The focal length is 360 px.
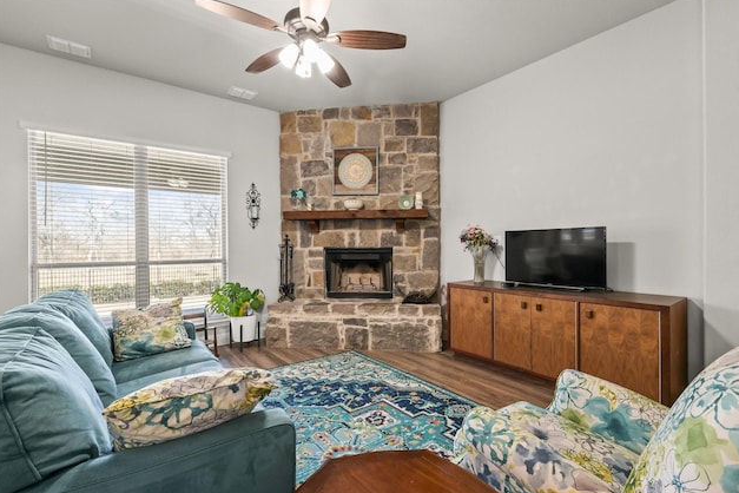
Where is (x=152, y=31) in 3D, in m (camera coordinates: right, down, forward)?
(-1.79, -1.78, 2.95)

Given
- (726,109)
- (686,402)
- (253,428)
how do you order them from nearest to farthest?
(686,402) < (253,428) < (726,109)

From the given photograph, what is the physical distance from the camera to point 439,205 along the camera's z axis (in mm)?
4555

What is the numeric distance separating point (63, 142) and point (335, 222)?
9.46ft

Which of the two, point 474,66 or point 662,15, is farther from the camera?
point 474,66

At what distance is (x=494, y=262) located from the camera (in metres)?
3.95

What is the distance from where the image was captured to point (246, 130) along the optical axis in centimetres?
456

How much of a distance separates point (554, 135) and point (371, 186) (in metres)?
2.15

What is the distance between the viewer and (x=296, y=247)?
4.77 metres

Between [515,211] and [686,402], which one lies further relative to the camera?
[515,211]

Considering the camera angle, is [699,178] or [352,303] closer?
[699,178]

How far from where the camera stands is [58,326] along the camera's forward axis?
158 cm

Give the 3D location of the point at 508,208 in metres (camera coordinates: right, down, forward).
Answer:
(1.50, -0.41, 3.83)

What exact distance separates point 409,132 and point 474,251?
1781 mm

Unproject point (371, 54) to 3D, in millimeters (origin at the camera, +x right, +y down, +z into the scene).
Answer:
(23, -1778, 3299)

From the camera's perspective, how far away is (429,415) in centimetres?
248

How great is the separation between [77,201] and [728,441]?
4.59 m

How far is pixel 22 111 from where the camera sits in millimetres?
3207

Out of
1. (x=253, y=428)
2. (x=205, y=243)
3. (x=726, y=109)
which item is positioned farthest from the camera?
(x=205, y=243)

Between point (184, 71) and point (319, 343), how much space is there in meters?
3.25

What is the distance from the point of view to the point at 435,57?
133 inches

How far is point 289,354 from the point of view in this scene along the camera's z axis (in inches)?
156

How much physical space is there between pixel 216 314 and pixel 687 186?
469cm
